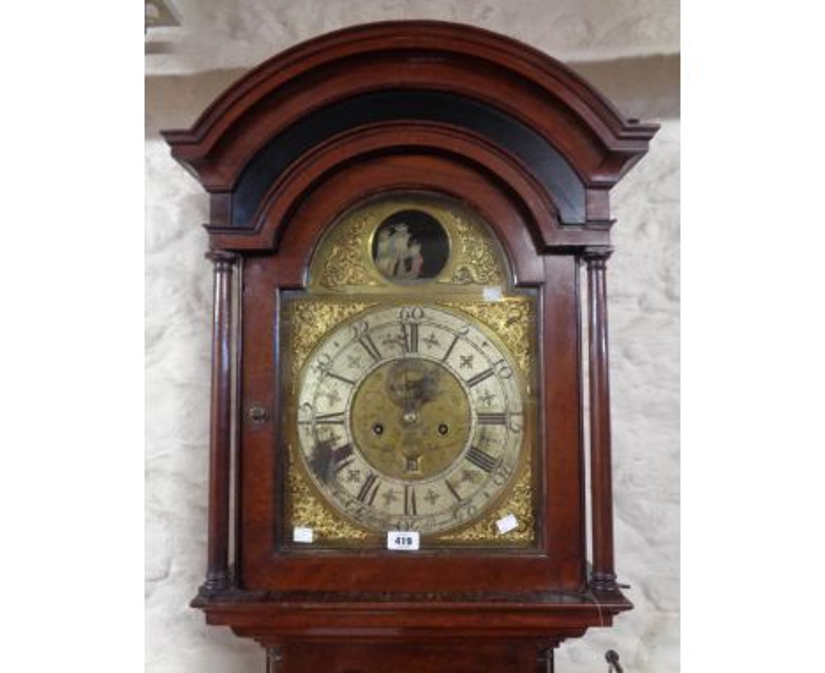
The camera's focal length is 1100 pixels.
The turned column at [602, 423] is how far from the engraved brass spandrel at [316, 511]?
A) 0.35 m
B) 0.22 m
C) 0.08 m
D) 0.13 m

A

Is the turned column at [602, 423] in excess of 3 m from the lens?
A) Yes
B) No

B

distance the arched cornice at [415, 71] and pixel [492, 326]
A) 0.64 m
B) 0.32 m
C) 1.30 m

B

